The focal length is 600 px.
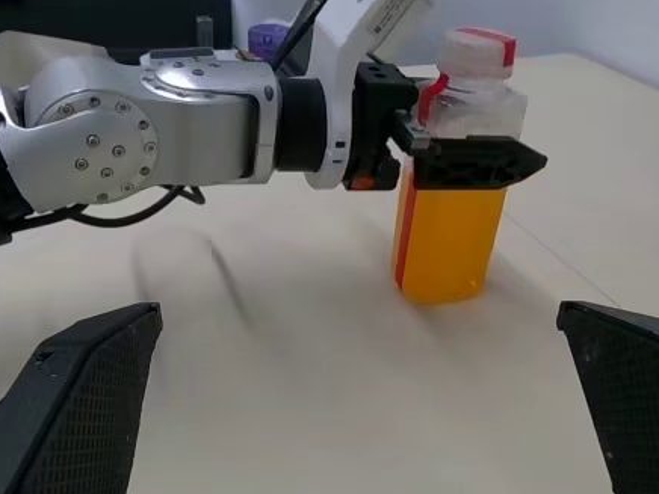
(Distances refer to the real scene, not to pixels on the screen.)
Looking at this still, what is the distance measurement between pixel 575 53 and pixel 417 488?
768 mm

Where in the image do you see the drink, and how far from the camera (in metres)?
(448, 239), 0.348 metres

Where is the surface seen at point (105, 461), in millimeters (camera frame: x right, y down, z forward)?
(-29, 27, 74)

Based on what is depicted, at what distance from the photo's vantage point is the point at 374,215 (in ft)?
1.509

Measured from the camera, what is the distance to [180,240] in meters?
0.416

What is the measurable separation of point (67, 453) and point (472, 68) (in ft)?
0.912

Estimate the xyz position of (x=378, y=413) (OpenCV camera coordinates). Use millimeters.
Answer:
(24, 83, 297)

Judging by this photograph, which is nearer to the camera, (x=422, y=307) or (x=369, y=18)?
(x=369, y=18)

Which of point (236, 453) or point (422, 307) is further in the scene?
point (422, 307)

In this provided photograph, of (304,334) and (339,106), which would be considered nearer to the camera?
(339,106)

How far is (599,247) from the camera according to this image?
44.3cm

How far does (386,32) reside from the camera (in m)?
0.267

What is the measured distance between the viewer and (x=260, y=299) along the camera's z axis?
0.367 meters

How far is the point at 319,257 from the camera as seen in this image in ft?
1.340

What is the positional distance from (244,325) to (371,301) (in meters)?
0.081

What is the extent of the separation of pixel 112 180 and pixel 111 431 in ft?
0.672

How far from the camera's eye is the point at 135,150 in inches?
10.11

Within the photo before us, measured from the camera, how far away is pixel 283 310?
360 mm
